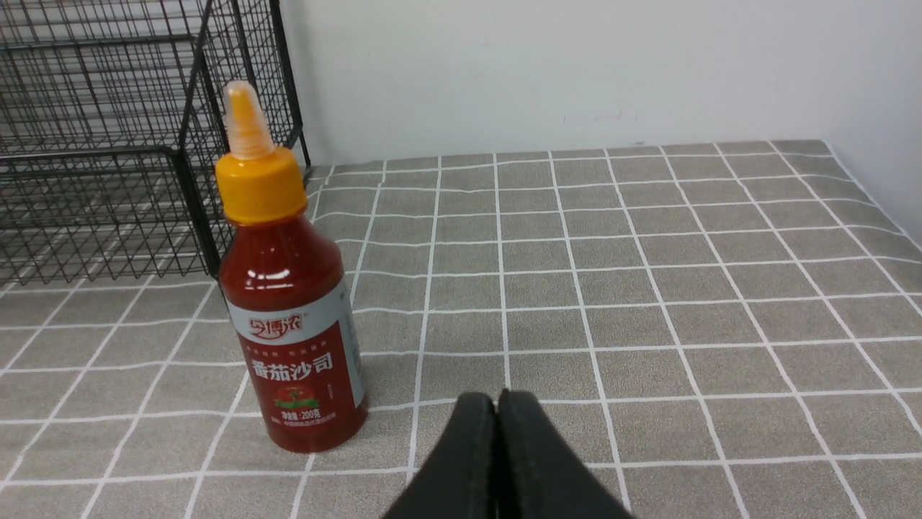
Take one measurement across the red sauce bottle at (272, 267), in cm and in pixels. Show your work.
Physical size ≈ 5.2 cm
Edge pixels: (220, 284), (337, 247)
Apparent size = √((337 - 220)² + (284 - 247)²) = 123 px
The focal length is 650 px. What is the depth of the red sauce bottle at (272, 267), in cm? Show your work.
Depth = focal length · physical size / apparent size = 650 · 5.2 / 123 = 27.5 cm
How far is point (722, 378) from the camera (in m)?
0.356
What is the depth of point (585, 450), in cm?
32.1
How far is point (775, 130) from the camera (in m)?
0.586
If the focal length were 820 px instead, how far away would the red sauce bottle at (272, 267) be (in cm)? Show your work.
Depth = focal length · physical size / apparent size = 820 · 5.2 / 123 = 34.7 cm
